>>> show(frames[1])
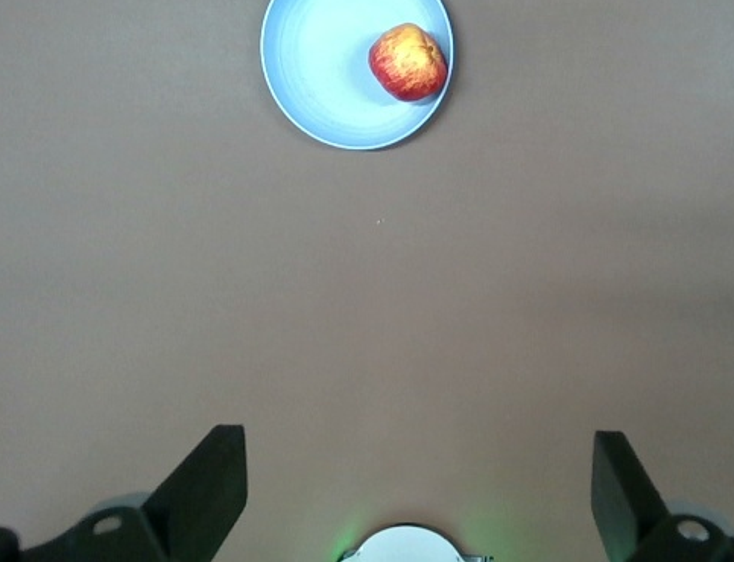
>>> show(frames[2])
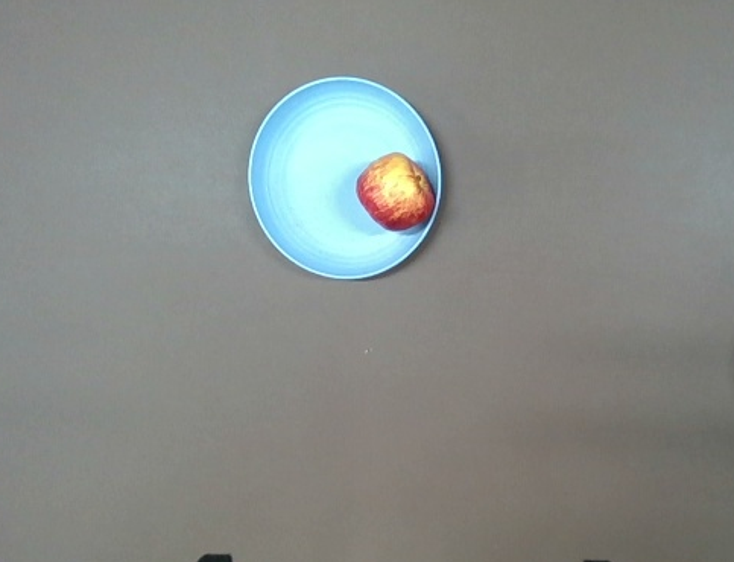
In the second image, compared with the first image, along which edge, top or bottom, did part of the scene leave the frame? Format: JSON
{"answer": "bottom"}
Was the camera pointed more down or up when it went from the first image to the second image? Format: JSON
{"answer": "up"}
